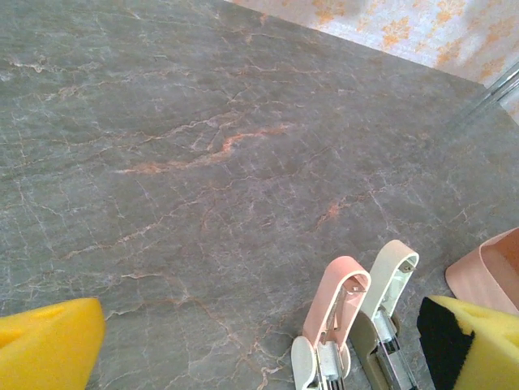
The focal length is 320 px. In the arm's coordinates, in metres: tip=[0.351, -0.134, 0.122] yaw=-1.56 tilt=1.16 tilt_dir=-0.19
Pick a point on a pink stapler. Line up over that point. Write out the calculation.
Pink stapler: pixel (319, 353)
Spot straight below the gripper: (178, 374)
Gap right in the image ≈ 0.078 m
Gap up in the image ≈ 0.013 m
Image right, in the arm's axes = (cos(yaw), sin(yaw)) = (cos(-1.56), sin(-1.56)) = (0.011, -1.000)
Image up, in the arm's axes = (-sin(yaw), cos(yaw)) = (1.000, 0.011)
Move = gap right * image right + gap up * image up = 0.078 * (0.011, -1.000) + 0.013 * (1.000, 0.011) = (0.014, -0.078) m
Goal = tip + move = (0.351, -0.134) + (0.014, -0.078) = (0.365, -0.212) m
Length of the move = sqrt(0.014^2 + (-0.078)^2) = 0.079 m
Lined up already (within 0.02 m)? 0.079 >= 0.02, so no
